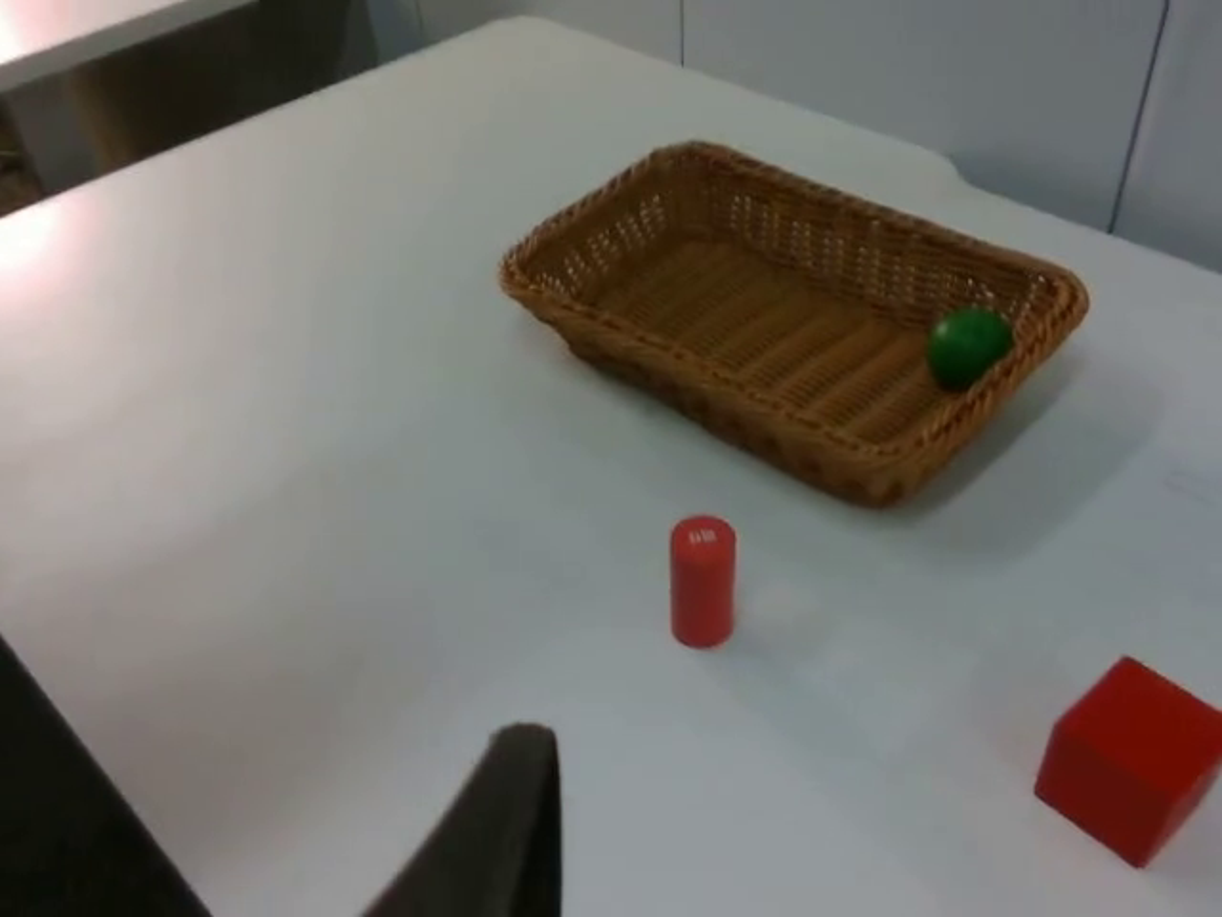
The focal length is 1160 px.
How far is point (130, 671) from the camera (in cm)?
53.8
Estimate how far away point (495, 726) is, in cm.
50.3
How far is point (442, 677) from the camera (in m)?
0.526
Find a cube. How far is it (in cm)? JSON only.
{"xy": [1131, 757], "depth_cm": 41.8}
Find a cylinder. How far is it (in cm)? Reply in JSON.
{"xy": [703, 581], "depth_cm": 49.8}
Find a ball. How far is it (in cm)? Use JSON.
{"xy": [970, 346], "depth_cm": 60.7}
